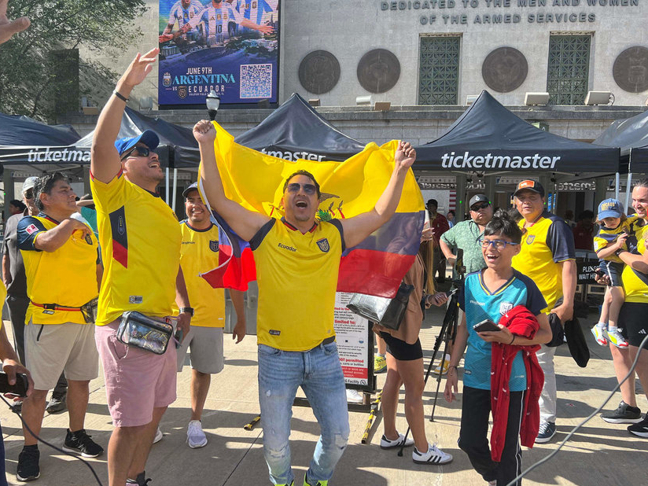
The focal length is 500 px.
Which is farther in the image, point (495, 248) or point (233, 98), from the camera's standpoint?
point (233, 98)

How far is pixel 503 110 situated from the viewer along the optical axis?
850 centimetres

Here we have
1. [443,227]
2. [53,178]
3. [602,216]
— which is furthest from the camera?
[443,227]

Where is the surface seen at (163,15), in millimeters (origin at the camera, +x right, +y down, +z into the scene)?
(-6409, -9110, 20297)

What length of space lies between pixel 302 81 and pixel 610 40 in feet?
37.5

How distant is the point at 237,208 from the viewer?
9.70ft

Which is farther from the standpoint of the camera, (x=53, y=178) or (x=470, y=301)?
(x=53, y=178)

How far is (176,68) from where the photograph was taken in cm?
1985

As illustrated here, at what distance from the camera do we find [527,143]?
7679mm

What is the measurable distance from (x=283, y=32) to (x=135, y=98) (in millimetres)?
6867

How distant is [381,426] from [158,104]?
1877 centimetres

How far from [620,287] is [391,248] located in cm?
235

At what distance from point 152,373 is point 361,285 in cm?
164

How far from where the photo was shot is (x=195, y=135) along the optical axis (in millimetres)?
2848

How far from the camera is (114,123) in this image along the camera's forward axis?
2448mm

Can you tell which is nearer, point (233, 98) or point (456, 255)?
point (456, 255)

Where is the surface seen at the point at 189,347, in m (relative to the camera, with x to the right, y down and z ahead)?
(-1.16, 0.90, 4.32)

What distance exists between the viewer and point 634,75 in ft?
60.1

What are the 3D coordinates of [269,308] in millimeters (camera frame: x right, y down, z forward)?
(-317, 381, 2908)

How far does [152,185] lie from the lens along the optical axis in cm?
301

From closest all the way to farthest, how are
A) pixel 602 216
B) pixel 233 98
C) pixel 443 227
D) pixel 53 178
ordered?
pixel 53 178
pixel 602 216
pixel 443 227
pixel 233 98

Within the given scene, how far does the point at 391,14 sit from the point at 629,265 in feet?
57.3

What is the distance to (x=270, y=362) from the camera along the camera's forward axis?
292cm
